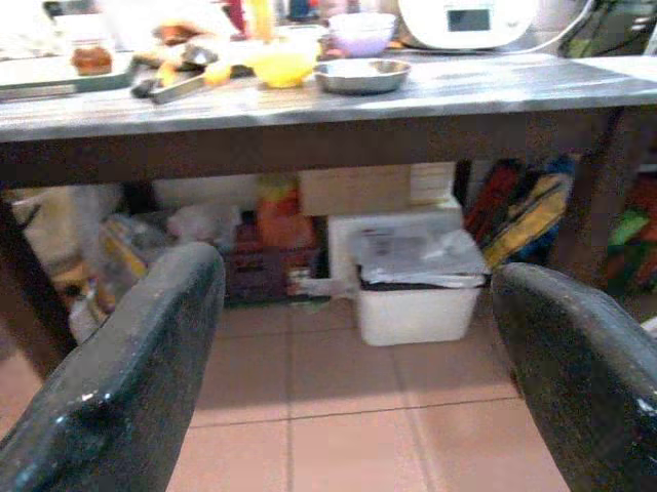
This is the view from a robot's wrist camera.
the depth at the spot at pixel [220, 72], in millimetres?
Looks like 691 mm.
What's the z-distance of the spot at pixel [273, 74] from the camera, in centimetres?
63.9 cm from the camera.
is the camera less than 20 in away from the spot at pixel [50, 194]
no
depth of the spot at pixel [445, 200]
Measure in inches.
That's 47.6 in.
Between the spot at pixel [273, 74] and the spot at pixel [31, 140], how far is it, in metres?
I'd say 0.347 m.
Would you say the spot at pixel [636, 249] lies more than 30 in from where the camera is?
yes
